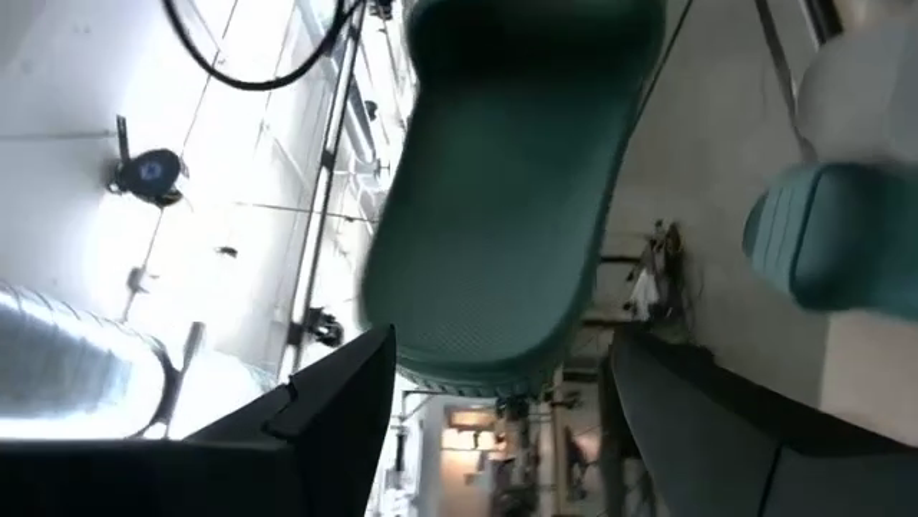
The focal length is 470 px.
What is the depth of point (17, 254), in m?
2.038
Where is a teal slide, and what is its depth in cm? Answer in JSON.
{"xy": [489, 124], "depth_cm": 18.9}
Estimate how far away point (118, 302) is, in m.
2.491
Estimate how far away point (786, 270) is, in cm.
32.4
